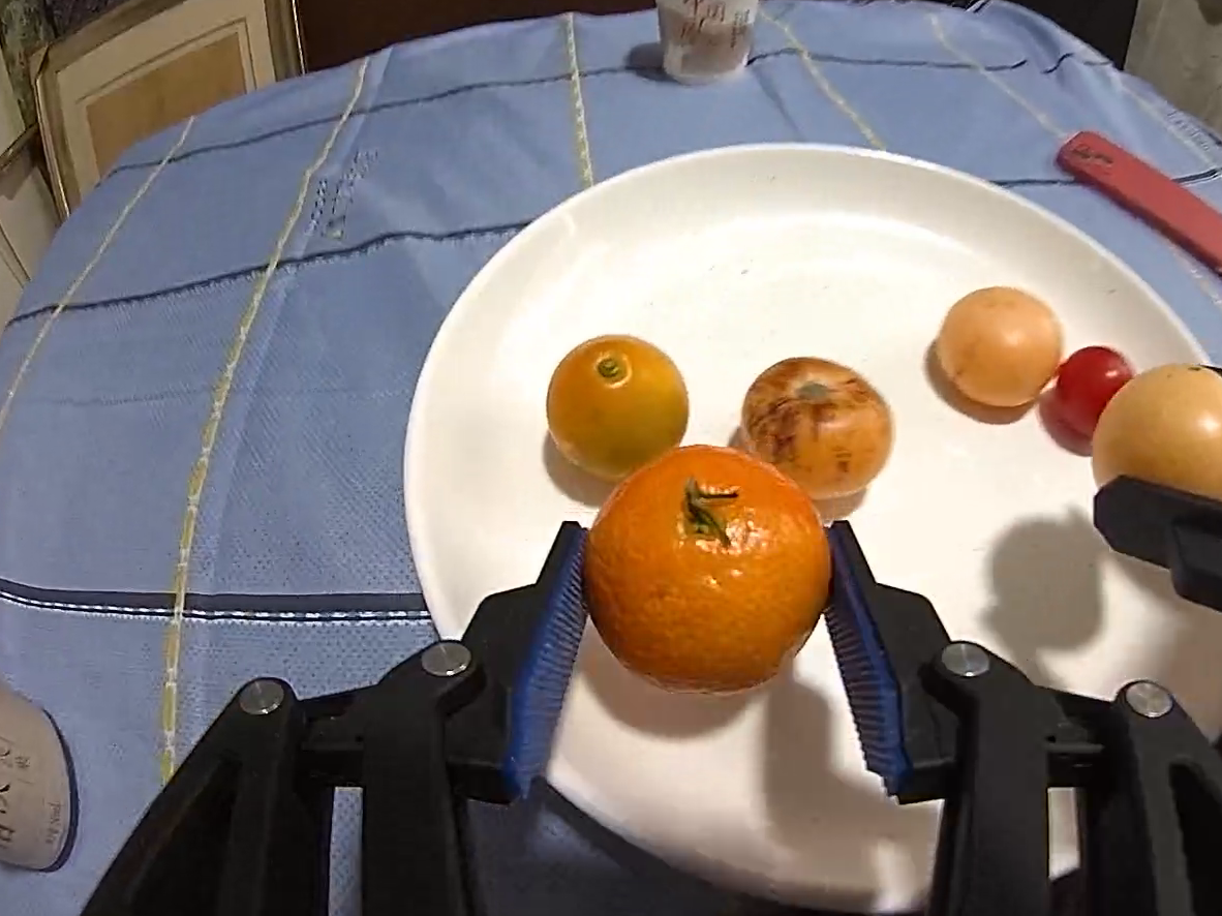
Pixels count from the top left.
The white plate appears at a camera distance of 0.243 metres.
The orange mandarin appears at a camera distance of 0.103 metres.
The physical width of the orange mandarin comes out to 0.045 metres.
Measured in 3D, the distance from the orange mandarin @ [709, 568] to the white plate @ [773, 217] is 0.172 metres.
